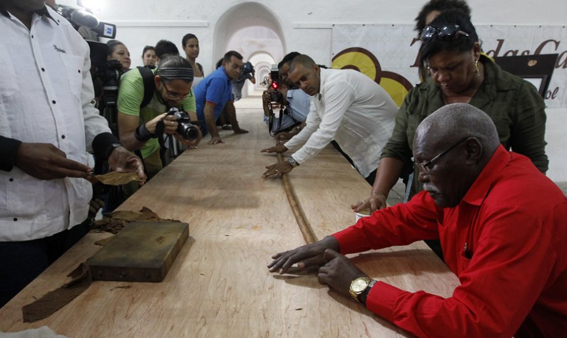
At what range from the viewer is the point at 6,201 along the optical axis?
43.2 inches

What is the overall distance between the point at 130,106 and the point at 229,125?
2298 mm

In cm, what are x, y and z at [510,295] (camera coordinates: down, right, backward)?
(26, 46, -77)

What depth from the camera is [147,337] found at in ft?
2.68

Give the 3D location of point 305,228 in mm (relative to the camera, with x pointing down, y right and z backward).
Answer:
(226, 82, -1413)

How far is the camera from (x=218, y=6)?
15.9ft

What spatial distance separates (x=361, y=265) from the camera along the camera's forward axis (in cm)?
118

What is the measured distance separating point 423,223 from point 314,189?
0.81 m

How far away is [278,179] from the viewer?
218cm

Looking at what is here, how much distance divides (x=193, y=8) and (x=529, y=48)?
14.3 ft

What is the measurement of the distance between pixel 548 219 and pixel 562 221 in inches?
1.9

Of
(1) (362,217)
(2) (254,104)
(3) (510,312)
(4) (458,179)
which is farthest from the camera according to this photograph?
(2) (254,104)

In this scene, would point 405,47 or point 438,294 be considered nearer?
point 438,294

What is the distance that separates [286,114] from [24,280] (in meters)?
2.96

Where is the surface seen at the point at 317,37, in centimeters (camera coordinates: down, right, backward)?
(-175, 45, -489)

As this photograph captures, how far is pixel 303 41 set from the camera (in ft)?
16.1

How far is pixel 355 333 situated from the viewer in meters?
0.86

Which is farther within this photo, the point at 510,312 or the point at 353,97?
the point at 353,97

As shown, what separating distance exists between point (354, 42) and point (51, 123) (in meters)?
4.31

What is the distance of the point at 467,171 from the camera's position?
946 mm

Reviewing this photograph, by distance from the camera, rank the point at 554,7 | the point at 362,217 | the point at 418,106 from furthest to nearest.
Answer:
the point at 554,7 → the point at 418,106 → the point at 362,217

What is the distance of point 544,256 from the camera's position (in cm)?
78
